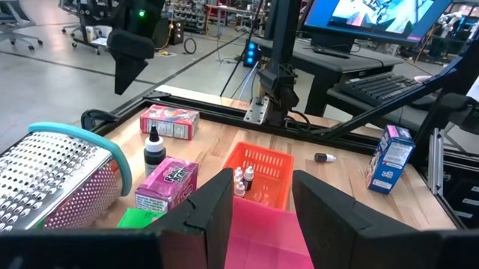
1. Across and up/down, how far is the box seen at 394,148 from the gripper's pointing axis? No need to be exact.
27 centimeters right, 12 centimeters down.
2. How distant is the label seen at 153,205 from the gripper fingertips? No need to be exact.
About 18 centimeters.
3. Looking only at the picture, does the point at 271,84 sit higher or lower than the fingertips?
Higher.
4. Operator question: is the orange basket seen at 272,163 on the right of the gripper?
Yes.
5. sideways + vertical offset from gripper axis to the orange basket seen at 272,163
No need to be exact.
5 centimeters right, 16 centimeters down.
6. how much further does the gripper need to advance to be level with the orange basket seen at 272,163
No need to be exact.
About 33 centimeters.
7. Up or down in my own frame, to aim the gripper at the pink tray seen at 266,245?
Down.
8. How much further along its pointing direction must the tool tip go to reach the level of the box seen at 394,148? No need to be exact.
About 32 centimeters.
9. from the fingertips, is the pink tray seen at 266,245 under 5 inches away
No.
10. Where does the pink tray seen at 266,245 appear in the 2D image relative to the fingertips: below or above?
Below.
